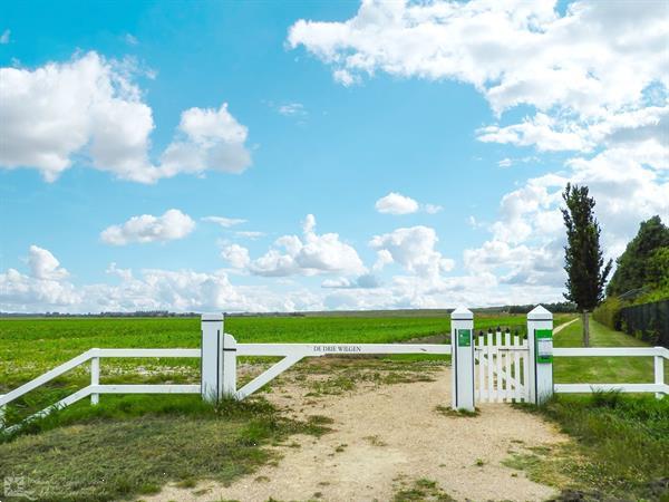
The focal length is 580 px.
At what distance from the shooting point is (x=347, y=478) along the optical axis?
6.33m

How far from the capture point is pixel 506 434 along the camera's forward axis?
8.37 metres

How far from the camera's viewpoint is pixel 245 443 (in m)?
7.67

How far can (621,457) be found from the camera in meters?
6.88

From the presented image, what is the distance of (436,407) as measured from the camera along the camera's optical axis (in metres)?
10.5

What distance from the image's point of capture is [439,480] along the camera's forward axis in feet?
20.6

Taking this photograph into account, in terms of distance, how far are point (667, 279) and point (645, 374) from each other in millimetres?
17776

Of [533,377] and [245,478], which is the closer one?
[245,478]

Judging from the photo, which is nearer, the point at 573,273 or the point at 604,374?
the point at 604,374

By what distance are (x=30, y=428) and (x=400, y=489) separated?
5.95m

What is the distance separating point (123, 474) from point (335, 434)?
10.2 feet

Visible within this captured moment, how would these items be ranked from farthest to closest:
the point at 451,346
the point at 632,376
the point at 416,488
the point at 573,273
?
the point at 573,273, the point at 632,376, the point at 451,346, the point at 416,488

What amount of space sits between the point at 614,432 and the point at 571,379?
7.44 meters

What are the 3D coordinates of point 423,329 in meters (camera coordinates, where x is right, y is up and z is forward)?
(7.22, -6.41, 47.38)

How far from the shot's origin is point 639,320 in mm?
31297

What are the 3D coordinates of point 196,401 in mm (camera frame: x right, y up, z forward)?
(-2286, -2489, 9648)

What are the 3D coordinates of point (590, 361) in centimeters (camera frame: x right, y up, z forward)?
(863, -374, 1961)

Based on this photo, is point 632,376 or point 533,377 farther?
point 632,376

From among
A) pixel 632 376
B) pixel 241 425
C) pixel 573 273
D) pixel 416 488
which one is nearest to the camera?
pixel 416 488

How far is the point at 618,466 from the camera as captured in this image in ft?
21.6

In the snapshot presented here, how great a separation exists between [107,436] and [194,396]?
2.11 m

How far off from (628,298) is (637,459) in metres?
48.3

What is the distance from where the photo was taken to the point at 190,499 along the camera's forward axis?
18.7 feet
